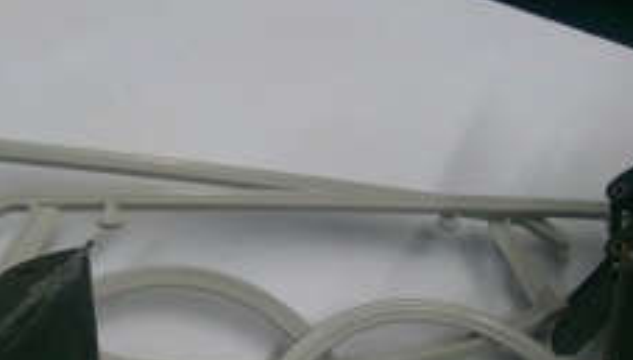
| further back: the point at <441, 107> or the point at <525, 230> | The point at <441, 107> |
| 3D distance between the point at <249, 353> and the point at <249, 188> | 8.2 centimetres |
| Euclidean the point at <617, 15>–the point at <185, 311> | 66.3 centimetres |
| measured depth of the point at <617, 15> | 71.8 centimetres |
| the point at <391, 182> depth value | 32.6 centimetres |
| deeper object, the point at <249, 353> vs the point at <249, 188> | The point at <249, 188> |
